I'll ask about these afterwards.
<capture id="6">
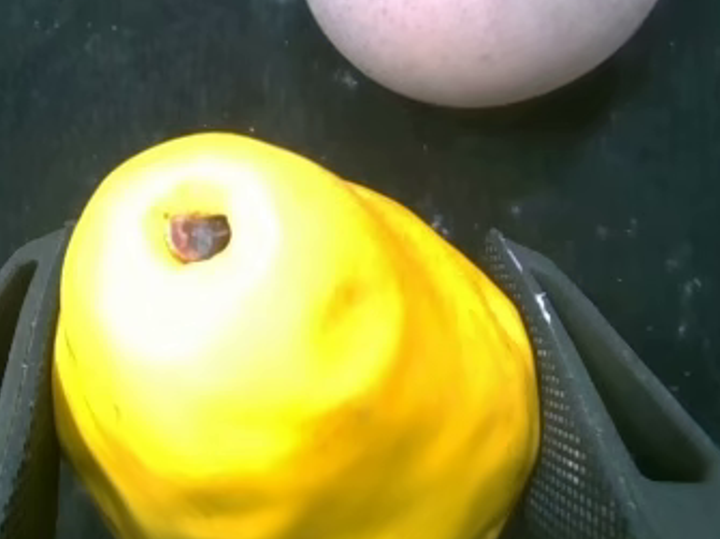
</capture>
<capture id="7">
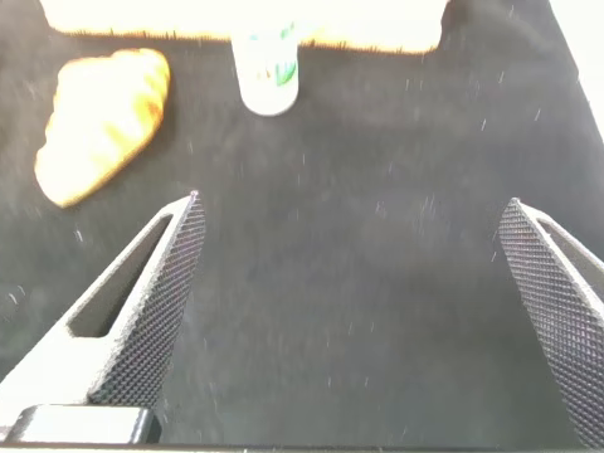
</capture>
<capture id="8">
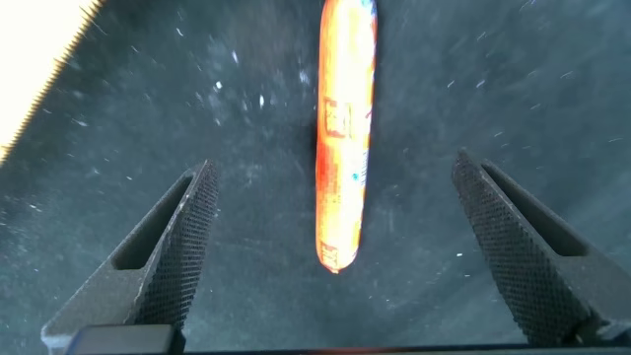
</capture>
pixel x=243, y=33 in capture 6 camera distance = 15.1 cm
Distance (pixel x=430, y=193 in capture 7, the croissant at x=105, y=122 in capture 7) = 25.7 cm
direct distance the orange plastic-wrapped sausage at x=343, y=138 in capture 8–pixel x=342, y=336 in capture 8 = 18.0 cm
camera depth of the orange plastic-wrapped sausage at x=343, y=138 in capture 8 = 17.2 cm
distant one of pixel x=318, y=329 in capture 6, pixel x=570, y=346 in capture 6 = Pixel x=570, y=346 in capture 6
